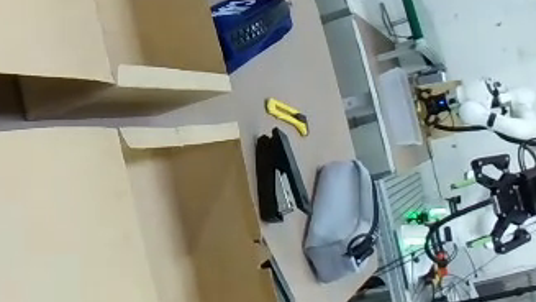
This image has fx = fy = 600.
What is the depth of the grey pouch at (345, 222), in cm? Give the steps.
Physical size ≈ 10.4 cm
Edges: (310, 215), (378, 229)
Apparent size = √((378 − 310)² + (229 − 215)²) = 69 px
Distance from the camera = focal length × physical size ÷ apparent size = 600 × 10.4 ÷ 69 = 90.4 cm
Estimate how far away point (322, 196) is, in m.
0.911
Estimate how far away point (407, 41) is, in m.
2.278
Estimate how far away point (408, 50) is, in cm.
226.3
